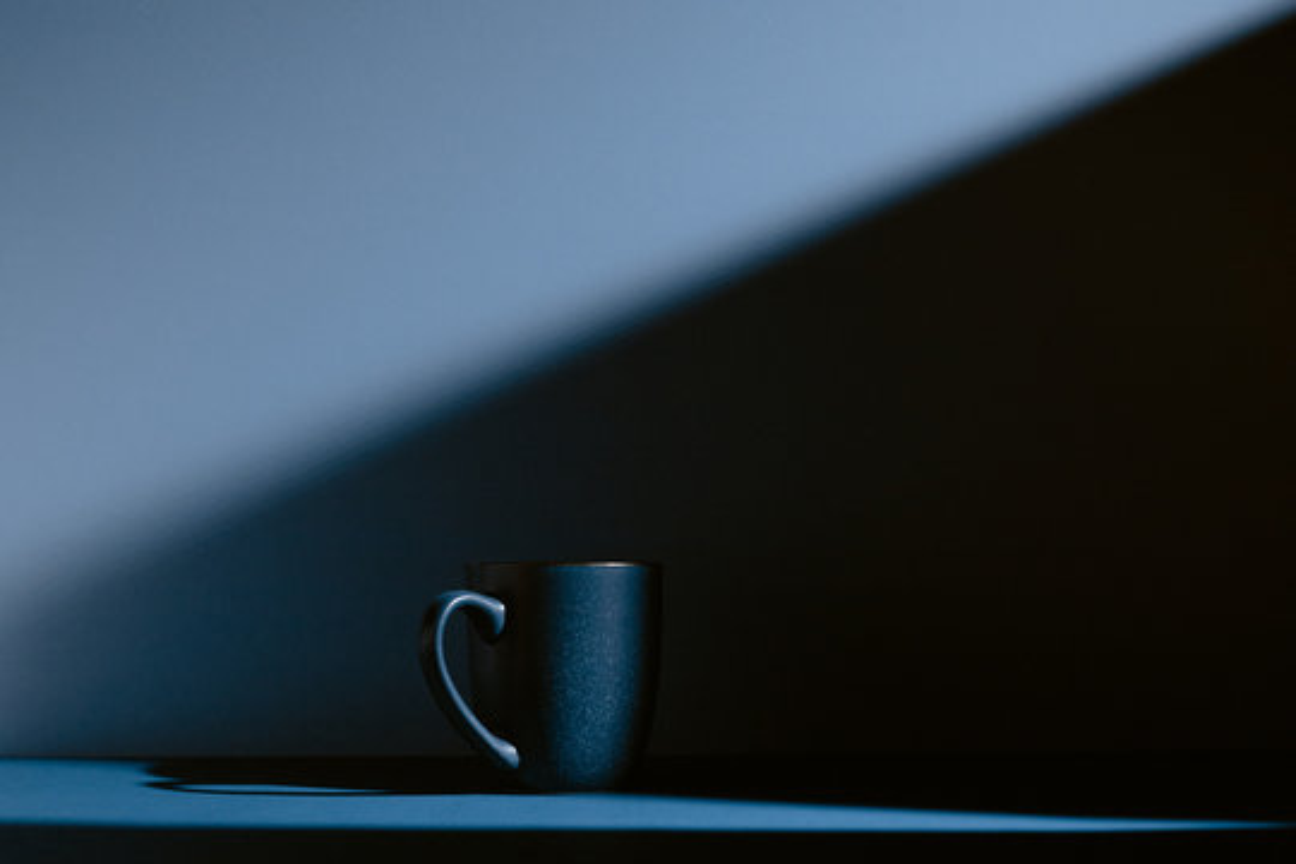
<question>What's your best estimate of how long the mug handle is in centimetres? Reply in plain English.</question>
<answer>The object referred to as the mug handle is roughly 8.3 centimeters long.</answer>
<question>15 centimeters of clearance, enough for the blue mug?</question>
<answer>yes</answer>
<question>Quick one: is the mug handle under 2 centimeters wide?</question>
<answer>no</answer>
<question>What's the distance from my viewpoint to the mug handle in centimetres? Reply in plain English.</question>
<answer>The mug handle has a depth from the camera of 84.6 centimeters.</answer>
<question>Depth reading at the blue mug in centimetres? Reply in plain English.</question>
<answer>The blue mug sits 85.8 centimeters from the camera.</answer>
